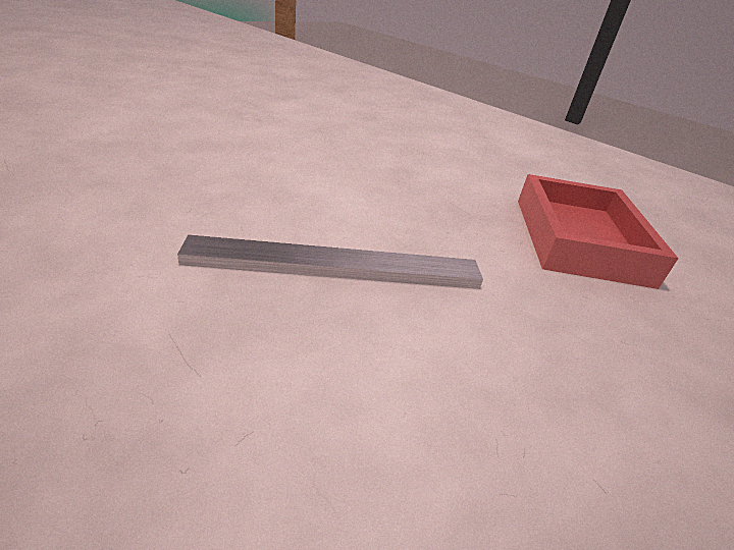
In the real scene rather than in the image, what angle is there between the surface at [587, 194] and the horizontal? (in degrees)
89 deg.
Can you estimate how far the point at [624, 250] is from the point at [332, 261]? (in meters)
0.217 m.
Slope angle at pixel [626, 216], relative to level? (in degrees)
89 deg.
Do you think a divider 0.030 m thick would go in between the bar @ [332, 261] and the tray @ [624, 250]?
Yes.
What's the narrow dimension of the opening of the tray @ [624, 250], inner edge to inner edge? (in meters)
0.074 m.
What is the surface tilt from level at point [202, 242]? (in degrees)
0 deg.
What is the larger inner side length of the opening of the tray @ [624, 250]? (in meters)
0.104 m.
